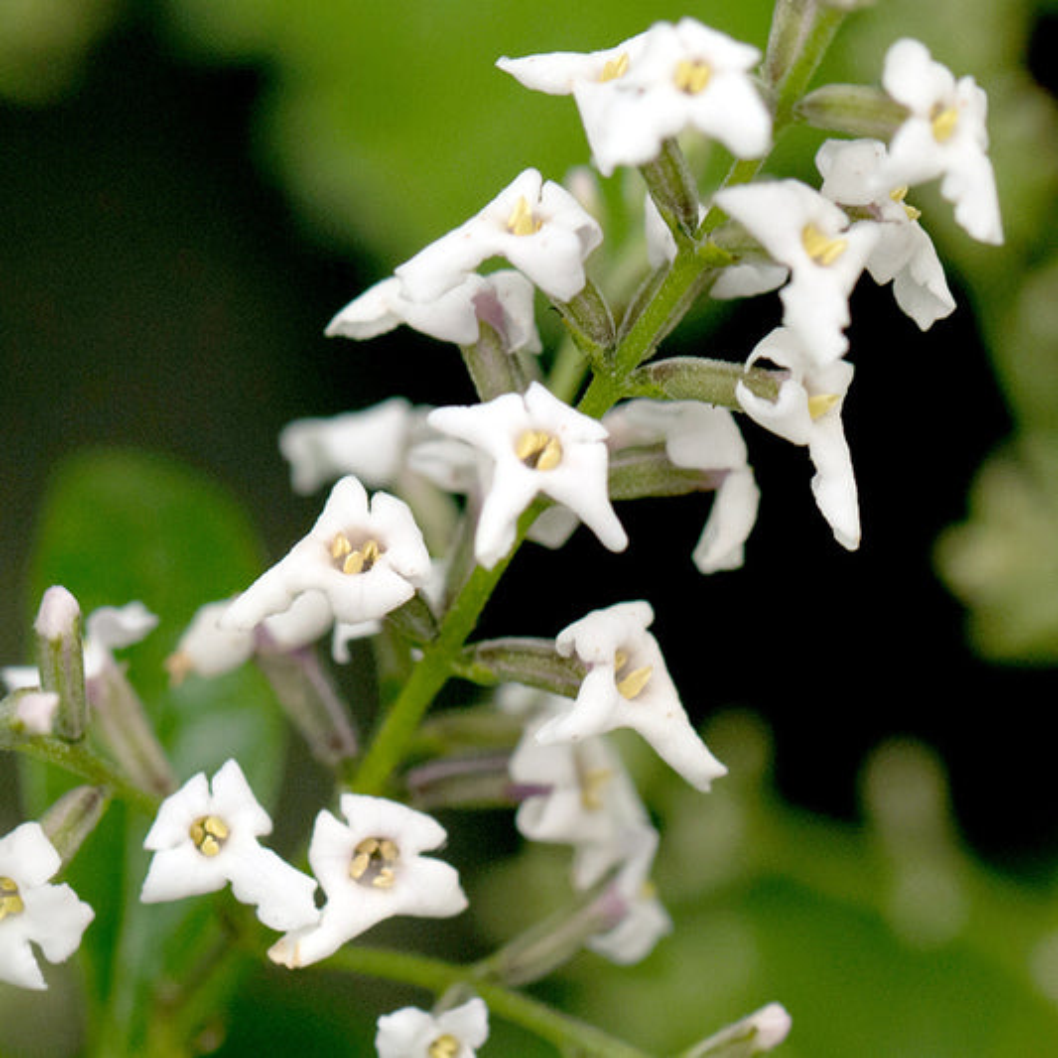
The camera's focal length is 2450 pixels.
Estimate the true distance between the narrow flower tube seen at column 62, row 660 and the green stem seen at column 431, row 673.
Approximately 13 millimeters.
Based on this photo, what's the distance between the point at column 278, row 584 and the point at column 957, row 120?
Approximately 27 millimeters.
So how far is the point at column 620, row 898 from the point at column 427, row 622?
Approximately 19 millimeters.
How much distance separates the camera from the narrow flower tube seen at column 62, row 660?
Approximately 85 millimeters.
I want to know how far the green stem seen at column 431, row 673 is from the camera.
Approximately 88 millimeters.
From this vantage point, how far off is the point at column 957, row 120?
Approximately 77 millimeters.
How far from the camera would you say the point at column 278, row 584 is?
Approximately 82 millimeters.
